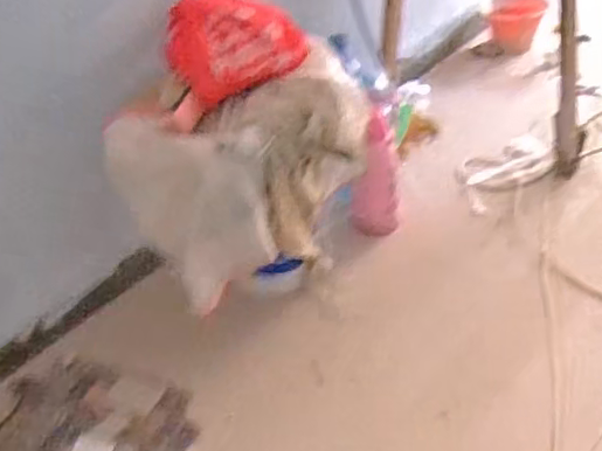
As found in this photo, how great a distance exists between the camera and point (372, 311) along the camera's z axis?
1.904 m

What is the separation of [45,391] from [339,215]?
894mm

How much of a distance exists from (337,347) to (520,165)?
0.952 meters

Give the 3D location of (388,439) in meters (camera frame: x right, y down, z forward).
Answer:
(0.204, 0.498, 1.649)

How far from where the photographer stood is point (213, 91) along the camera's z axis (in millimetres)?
1538

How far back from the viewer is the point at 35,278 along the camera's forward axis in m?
1.833

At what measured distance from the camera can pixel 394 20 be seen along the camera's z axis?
8.067ft

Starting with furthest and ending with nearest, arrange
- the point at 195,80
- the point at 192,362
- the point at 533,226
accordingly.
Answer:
the point at 533,226 → the point at 192,362 → the point at 195,80

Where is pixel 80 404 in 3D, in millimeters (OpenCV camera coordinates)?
(-547, 444, 1745)

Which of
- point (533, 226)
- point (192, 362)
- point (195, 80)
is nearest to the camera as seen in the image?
point (195, 80)

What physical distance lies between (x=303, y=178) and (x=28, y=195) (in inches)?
27.95

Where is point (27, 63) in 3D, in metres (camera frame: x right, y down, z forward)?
(-0.655, -0.388, 1.670)

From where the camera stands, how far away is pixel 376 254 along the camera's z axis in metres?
2.040

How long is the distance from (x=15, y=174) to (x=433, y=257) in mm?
1151

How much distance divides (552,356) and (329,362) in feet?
1.803

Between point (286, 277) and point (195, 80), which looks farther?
point (286, 277)

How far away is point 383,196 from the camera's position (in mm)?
2029

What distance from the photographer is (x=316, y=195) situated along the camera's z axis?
69.53 inches

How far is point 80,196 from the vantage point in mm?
1861

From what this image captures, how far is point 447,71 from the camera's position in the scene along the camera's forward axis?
110.77 inches

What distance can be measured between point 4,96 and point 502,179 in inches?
61.00

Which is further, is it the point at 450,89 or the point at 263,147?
the point at 450,89

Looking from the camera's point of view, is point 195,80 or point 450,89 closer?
point 195,80
